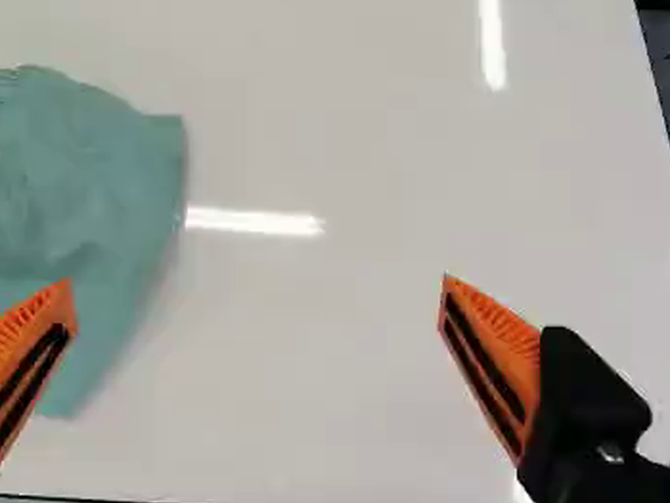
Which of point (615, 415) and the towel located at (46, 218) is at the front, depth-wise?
point (615, 415)
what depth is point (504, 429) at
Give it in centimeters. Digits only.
15.3
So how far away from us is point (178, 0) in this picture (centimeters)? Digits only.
35.1
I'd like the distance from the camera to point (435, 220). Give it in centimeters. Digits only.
35.2
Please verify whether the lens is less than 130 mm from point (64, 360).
no
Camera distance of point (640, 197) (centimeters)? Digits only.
38.7
